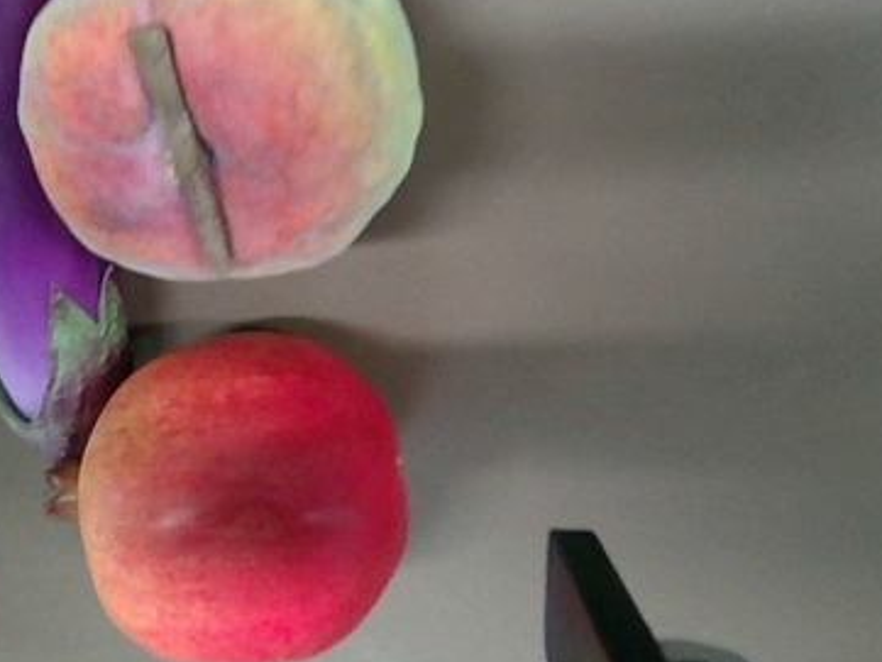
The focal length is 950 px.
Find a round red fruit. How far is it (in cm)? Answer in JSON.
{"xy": [245, 499], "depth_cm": 19.6}
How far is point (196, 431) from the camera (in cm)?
20.3
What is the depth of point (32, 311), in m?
0.220
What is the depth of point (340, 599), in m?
0.201
